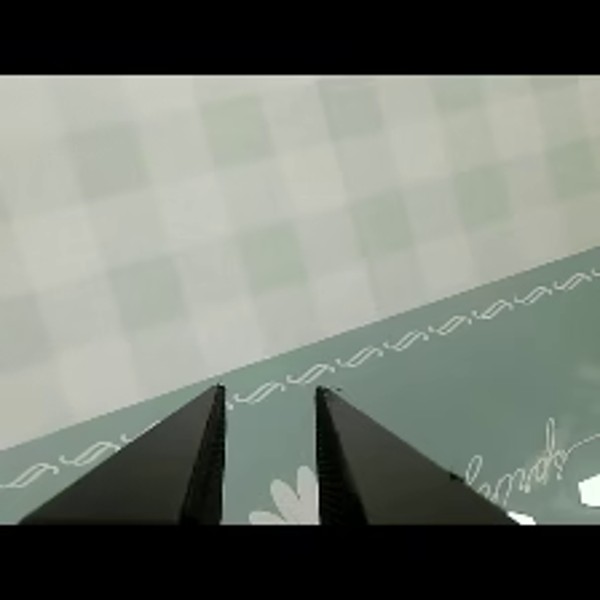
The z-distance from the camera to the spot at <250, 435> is 15.1 inches.
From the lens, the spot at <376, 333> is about 16.0 inches away.
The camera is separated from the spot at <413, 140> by 16.2 inches.
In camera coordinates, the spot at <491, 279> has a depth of 17.1 inches.
